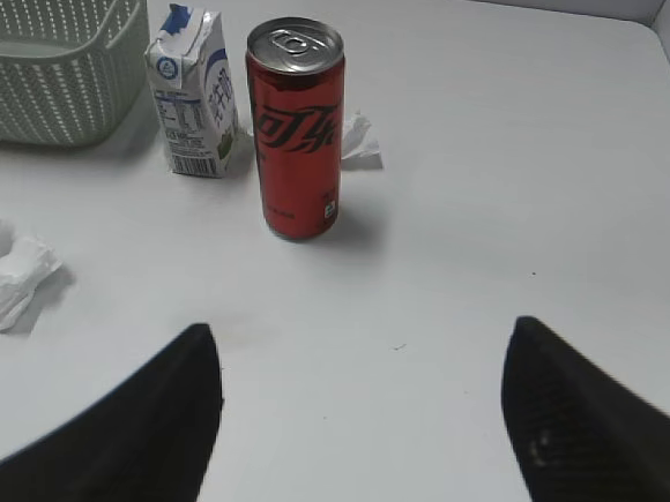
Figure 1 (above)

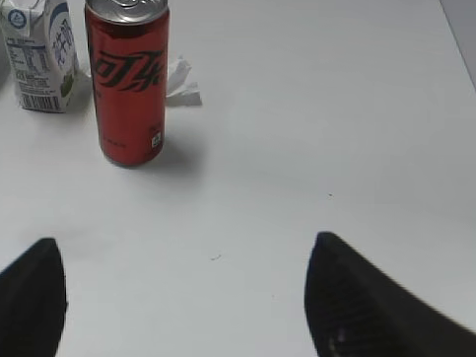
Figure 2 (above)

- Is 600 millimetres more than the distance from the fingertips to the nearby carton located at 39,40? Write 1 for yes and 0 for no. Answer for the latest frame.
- 1
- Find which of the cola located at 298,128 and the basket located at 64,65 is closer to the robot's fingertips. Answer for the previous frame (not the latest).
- The cola.
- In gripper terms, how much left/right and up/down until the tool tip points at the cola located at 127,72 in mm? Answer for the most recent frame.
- 38 millimetres to the left / 0 millimetres up.
